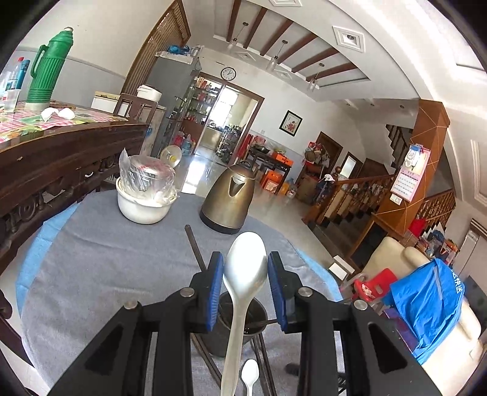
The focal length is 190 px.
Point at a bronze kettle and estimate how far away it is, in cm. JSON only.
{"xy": [230, 198], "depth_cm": 57.2}
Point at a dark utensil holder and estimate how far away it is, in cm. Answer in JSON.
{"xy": [215, 341], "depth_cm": 22.7}
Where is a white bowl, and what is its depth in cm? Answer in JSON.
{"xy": [142, 207], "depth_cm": 41.9}
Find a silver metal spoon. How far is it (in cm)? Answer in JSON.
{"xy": [243, 274], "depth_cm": 11.8}
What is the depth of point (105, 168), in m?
0.536
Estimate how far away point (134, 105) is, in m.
1.181
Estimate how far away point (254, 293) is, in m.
0.116
